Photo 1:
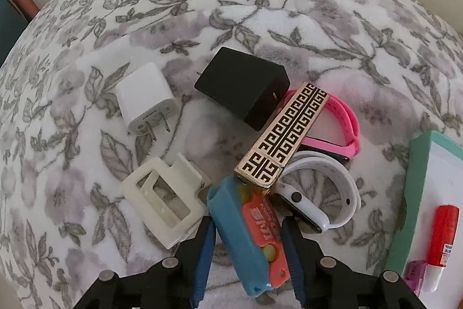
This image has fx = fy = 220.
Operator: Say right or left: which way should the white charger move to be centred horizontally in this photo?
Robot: right
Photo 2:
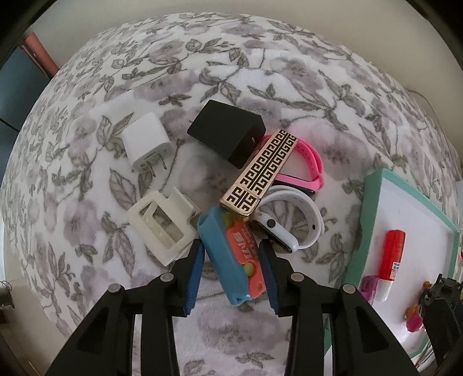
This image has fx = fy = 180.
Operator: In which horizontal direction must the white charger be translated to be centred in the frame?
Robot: right
